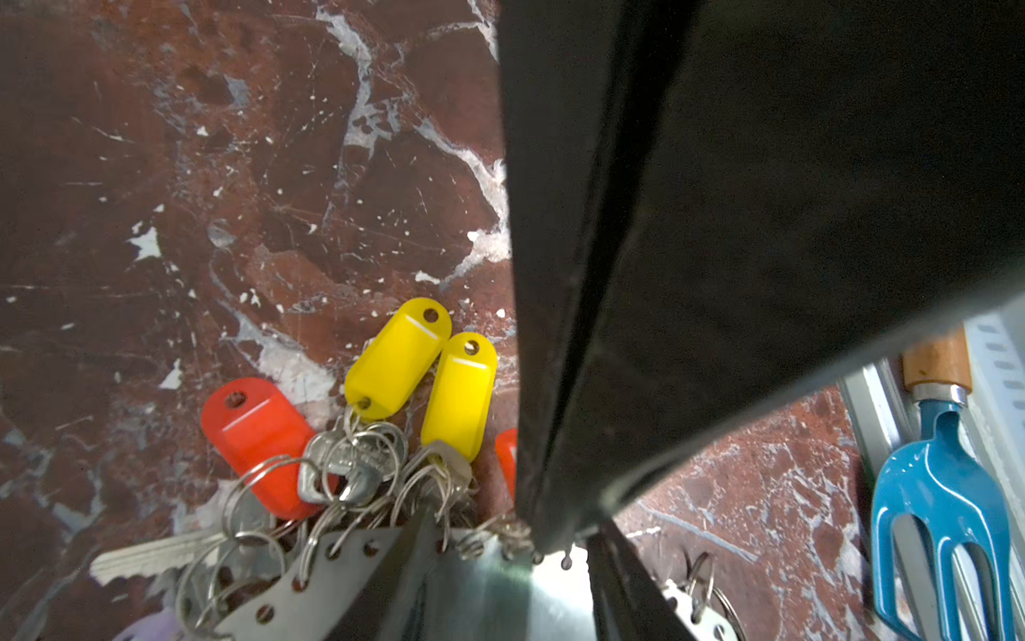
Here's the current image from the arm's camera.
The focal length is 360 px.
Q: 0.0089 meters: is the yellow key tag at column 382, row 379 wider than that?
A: Yes.
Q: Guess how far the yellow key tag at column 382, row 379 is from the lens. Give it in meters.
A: Somewhere near 0.125 meters.
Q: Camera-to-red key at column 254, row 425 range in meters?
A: Somewhere near 0.112 meters.
